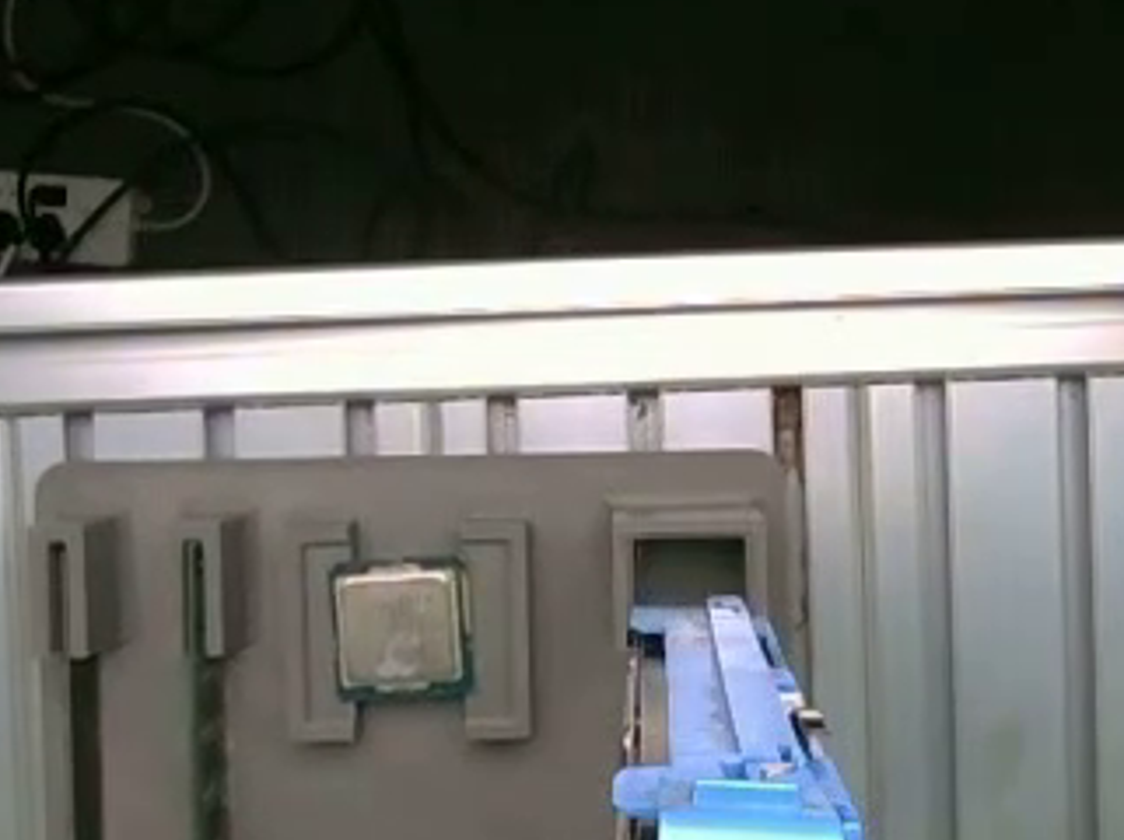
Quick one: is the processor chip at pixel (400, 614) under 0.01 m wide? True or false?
false
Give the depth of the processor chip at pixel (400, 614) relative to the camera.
The processor chip at pixel (400, 614) is at a depth of 366 mm.
